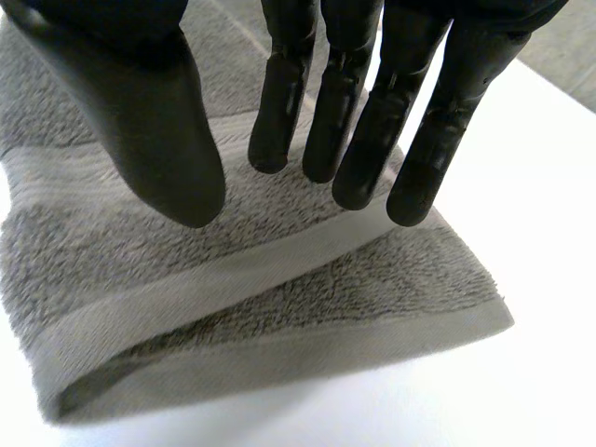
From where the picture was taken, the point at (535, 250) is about 24.6 centimetres away.
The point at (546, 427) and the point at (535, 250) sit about 12.5 centimetres from each other.
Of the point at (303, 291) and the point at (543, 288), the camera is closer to the point at (303, 291).
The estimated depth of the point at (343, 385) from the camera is 14.5 centimetres.
